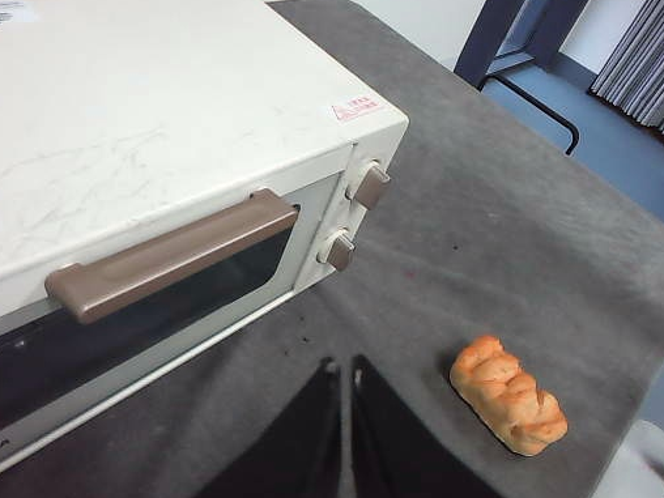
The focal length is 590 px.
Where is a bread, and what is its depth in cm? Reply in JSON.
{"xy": [524, 417], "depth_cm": 49.1}
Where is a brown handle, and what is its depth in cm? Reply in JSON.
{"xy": [97, 289], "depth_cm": 26.4}
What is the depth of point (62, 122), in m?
0.32
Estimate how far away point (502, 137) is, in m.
0.94
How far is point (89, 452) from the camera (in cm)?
40.1
